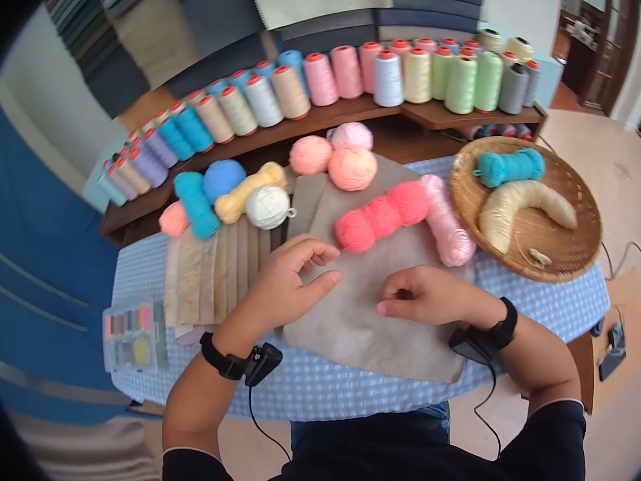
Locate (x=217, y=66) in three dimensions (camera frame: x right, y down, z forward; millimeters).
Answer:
(-218, -348, 376)

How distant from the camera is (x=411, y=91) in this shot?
375 millimetres

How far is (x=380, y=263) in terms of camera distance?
1.180 feet

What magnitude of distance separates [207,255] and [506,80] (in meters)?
0.67

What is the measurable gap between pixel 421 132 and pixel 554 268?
383 millimetres

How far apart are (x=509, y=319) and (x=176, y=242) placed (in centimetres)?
60.7

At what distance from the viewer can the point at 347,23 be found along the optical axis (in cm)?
32.8

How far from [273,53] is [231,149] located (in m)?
0.22

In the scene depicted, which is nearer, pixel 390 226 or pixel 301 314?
pixel 301 314

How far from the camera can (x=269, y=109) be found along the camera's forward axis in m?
0.43

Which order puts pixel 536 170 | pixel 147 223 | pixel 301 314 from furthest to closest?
pixel 147 223 > pixel 536 170 > pixel 301 314

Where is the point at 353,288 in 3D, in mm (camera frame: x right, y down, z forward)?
(48, 70, 353)

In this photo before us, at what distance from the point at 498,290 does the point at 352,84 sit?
45.8cm

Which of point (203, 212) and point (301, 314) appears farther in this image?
point (203, 212)

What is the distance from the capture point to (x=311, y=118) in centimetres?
44.5

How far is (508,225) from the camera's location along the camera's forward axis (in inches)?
12.01

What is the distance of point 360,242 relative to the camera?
0.34 meters

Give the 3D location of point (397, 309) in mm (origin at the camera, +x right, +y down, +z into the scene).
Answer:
(92, 84, 280)

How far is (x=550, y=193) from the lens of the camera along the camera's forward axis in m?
0.30

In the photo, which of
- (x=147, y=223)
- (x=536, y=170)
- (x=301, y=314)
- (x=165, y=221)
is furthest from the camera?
(x=147, y=223)

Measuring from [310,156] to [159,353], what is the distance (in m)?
0.49

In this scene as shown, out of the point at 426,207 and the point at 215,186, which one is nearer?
the point at 426,207

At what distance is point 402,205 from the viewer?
0.33m
